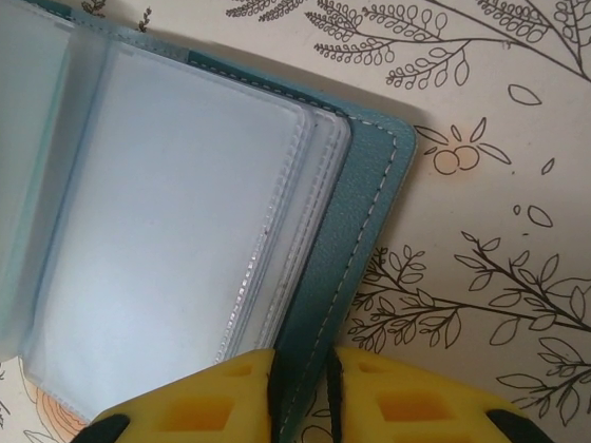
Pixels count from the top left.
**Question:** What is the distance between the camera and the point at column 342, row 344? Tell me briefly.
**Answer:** 9.4 cm from the camera.

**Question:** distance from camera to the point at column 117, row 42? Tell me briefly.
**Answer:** 10.1 cm.

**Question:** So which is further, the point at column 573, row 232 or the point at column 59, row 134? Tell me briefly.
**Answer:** The point at column 59, row 134 is more distant.

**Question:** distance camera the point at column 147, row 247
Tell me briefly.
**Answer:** That's 10.0 cm.

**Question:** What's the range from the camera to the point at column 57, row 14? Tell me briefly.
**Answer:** It's roughly 11.5 cm from the lens.

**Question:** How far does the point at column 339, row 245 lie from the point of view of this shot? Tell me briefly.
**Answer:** 8.7 cm, roughly.

